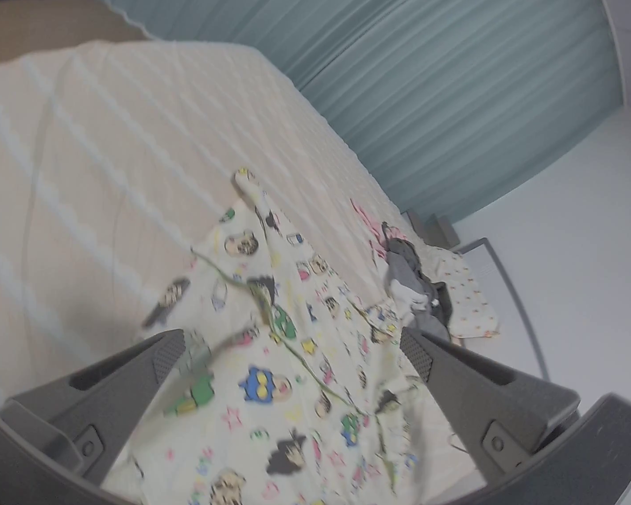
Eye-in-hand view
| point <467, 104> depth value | 116.1 cm |
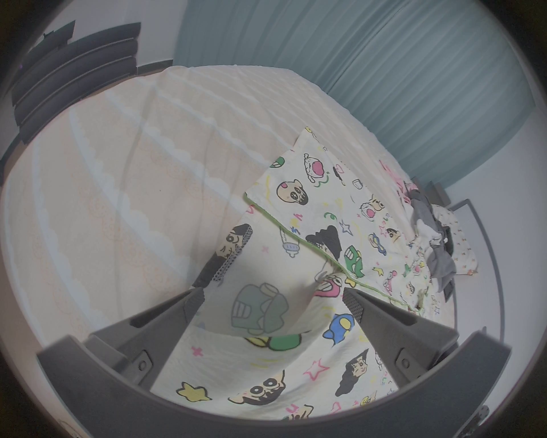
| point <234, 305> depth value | 9.6 cm |
